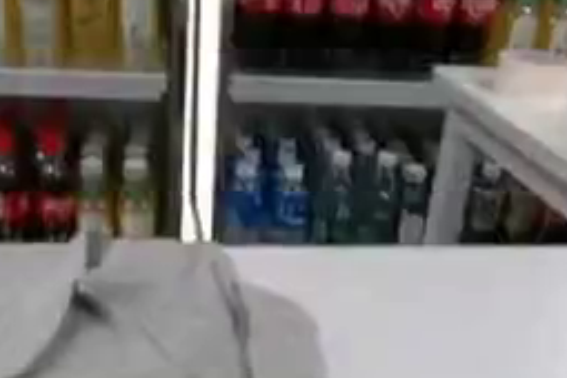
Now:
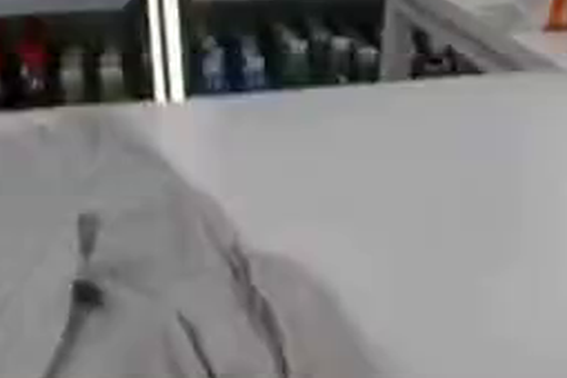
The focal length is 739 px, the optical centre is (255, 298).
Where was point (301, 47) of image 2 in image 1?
[344, 158]
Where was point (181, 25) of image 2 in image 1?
[217, 125]
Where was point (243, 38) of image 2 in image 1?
[281, 141]
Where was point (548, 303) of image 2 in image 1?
out of view
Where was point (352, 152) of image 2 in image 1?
[456, 359]
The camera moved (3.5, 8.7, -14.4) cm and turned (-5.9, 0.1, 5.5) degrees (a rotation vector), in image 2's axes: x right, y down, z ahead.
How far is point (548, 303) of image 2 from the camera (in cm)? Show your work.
Same point in image 1: out of view, so can't triangulate
Depth by eye ≈ 38.1 cm
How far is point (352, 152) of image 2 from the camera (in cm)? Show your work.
Same point in image 1: (456, 359)
Lens distortion: small
Corrected for the turn = (456, 359) rotated by (5.9, -0.1, -5.5) degrees = (456, 263)
Disparity in y = 263 - 152 = 111 px
Pixels from centre = 263 - 298 = -35 px
Depth = (focal length · move down - pixels from centre · move ahead) / disparity = (739 · 8.7 - (-35) · (-14.4)) / 111 = (6429.3 - 504) / 111 = 5925.3 / 111 = 53.4 cm
